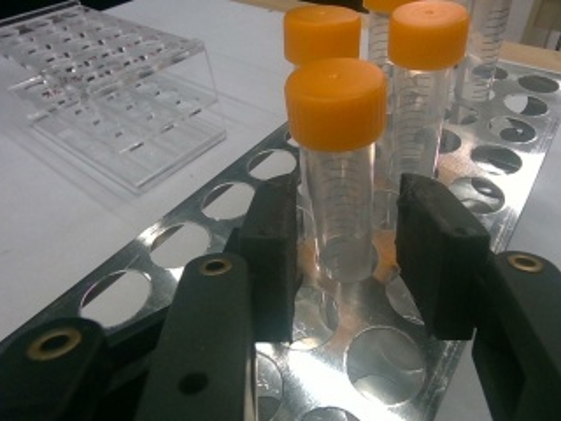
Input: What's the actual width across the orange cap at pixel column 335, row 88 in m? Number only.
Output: 0.019
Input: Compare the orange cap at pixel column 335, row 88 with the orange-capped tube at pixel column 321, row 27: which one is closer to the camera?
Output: orange cap
